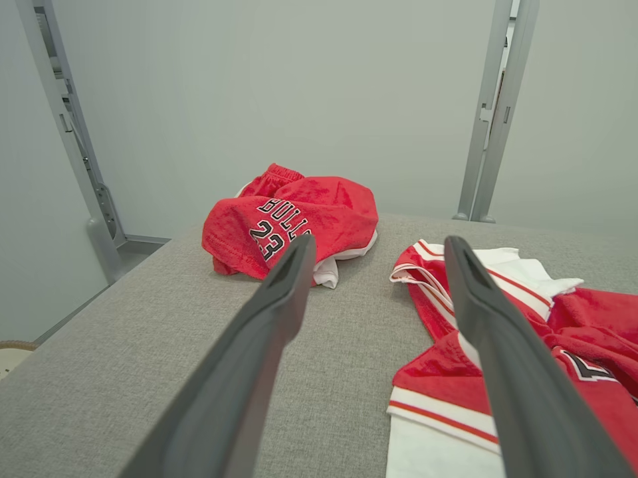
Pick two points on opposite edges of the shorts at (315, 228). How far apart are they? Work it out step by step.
True span ≈ 17.5 cm
Edges: (208, 214), (376, 236)
Span in pixels = sqrt((376 - 208)^2 + (236 - 214)^2) = 169 px
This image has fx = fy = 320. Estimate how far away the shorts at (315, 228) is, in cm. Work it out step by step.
Distance from the camera = focal length * true span / span in pixels = 320 * 17.5 / 169 = 33.1 cm
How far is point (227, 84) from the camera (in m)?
0.73
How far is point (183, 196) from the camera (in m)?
0.89
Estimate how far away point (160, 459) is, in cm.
4.9
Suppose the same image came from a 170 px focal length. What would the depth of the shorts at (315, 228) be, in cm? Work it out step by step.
Distance from the camera = focal length * true span / span in pixels = 170 * 17.5 / 169 = 17.6 cm
